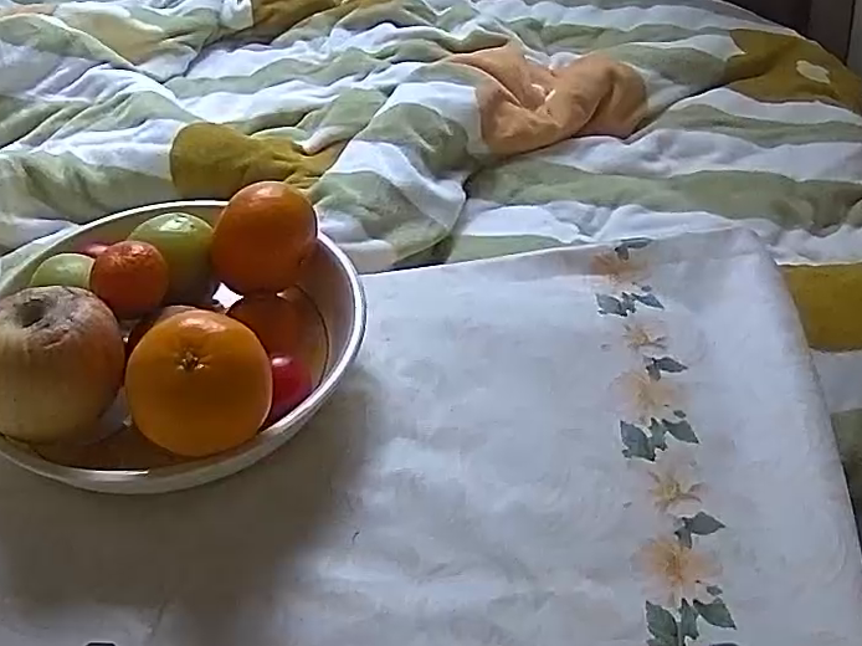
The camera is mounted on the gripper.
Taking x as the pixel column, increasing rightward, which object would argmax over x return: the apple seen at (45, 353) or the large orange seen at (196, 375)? the large orange
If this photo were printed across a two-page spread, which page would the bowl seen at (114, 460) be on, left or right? left
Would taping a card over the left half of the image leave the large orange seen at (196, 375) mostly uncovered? no
